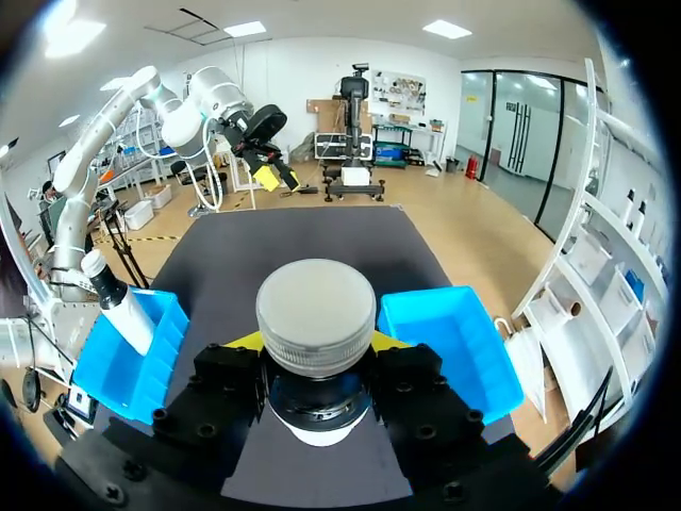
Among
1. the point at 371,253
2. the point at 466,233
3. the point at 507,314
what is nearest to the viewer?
the point at 371,253

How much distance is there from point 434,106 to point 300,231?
15.300 feet

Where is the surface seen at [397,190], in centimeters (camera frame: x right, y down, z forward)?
(92.1, -78.9, 282.9)

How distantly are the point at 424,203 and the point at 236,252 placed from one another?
8.214ft

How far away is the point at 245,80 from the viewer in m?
3.00

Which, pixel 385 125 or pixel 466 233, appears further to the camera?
pixel 385 125

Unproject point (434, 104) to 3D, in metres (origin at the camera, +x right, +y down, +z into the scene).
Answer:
(2.161, -2.934, 3.502)

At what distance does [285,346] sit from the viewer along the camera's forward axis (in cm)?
6.2

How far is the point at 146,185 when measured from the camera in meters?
3.24

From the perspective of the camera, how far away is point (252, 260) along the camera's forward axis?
496 millimetres

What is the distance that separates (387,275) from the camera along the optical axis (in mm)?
464

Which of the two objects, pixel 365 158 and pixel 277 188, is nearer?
pixel 277 188

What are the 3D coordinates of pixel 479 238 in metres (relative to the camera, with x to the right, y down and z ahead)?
(1.553, -0.106, 1.938)

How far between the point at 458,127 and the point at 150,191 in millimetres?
5851

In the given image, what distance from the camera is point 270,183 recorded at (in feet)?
1.12

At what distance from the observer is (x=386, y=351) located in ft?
0.28

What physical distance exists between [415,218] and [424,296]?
209.3 centimetres

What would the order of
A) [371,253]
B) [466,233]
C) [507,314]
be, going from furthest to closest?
[466,233], [507,314], [371,253]

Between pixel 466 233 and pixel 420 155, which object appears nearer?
pixel 466 233

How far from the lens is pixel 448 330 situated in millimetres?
332

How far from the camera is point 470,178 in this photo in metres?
3.51

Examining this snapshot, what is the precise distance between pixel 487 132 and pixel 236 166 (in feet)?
14.15

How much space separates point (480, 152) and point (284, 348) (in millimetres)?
4831
